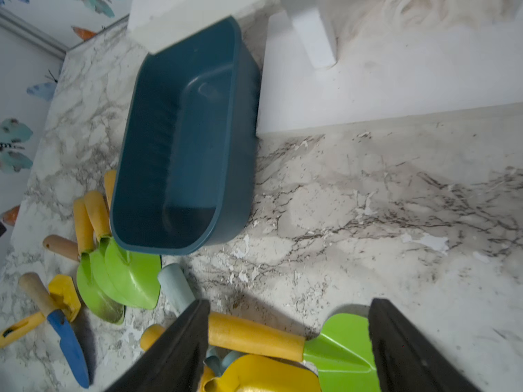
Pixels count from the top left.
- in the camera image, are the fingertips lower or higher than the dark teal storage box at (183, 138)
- The fingertips are lower in the camera image.
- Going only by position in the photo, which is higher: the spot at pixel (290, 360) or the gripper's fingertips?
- In the photo, the gripper's fingertips appear higher than the spot at pixel (290, 360).
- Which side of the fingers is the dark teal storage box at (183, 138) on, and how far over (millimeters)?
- That's 145 mm left.
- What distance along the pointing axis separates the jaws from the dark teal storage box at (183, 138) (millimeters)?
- 261 mm.
